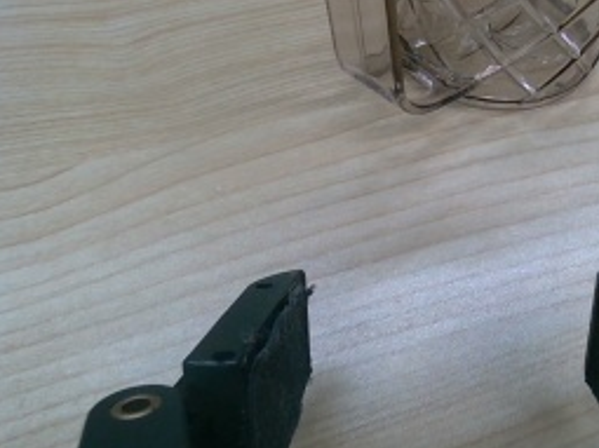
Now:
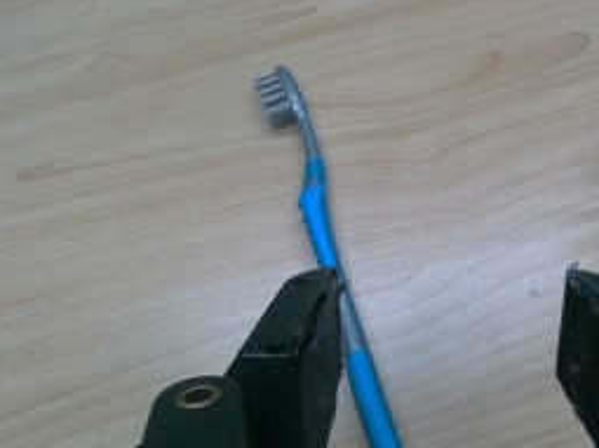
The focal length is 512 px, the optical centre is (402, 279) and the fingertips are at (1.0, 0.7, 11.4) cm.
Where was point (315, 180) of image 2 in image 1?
out of view
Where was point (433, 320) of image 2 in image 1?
[72, 224]
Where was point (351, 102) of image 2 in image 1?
out of view
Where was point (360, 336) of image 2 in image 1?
out of view
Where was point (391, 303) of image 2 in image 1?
[20, 204]
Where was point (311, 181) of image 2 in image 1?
out of view
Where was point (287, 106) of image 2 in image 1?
out of view
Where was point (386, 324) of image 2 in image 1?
[4, 230]
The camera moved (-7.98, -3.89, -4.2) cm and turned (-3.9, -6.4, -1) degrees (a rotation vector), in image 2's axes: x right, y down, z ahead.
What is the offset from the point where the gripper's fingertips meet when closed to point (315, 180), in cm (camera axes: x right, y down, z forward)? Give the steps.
Same point in image 1: out of view, so can't triangulate
Depth by eye ~ 19.5 cm
Right of the camera = (x - centre x) * depth / focal length = (315 - 402) * 19.5 / 512 = -3.3 cm
Down from the camera = (y - centre y) * depth / focal length = (180 - 279) * 19.5 / 512 = -3.8 cm
From the fingertips = (right, down, depth) - fingertips = (-3.3, -3.8, 19.5) - (1.0, 0.7, 11.4) = (-4.3, -4.5, 8.1) cm
Between the fingers? no
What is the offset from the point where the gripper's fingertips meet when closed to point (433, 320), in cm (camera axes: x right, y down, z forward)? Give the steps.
Same point in image 1: (72, 224)
Lens distortion: small
With the camera's turn undone = (72, 224) rotated by (3.9, 6.4, 1) degrees = (146, 188)
Shift in x = 146 - 433 = -287 px
Pixels from centre = 146 - 402 = -256 px
Depth = (focal length * move right - pixels from centre * move ahead) / shift = (512 * (-7.98) - (-256) * (-4.2)) / (-287) = (-4085.76 - 1075.2) / (-287) = -5160.96 / (-287) = 18.0 cm
Right of the camera = (x - centre x) * depth / focal length = (433 - 402) * 18.0 / 512 = 1.1 cm
Down from the camera = (y - centre y) * depth / focal length = (320 - 279) * 18.0 / 512 = 1.4 cm
From the fingertips = (right, down, depth) - fingertips = (1.1, 1.4, 18.0) - (1.0, 0.7, 11.4) = (0.1, 0.7, 6.6) cm
Between the fingers? no
